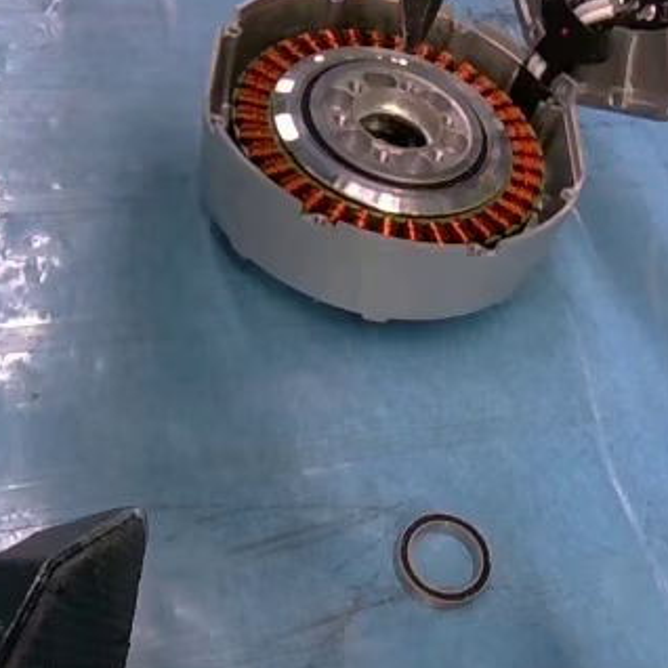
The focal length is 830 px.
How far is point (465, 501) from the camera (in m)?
0.181
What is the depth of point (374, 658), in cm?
15.8
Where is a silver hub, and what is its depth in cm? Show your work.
Position in the image: (379, 122)
Opposite edges: (278, 82), (507, 181)
Size in the image = √((507 - 278)² + (181 - 82)²) = 249 px
Physical size ≈ 5.9 cm
Depth = focal length × physical size / size in the image = 830 × 5.9 / 249 = 19.7 cm
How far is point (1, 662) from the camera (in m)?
0.069
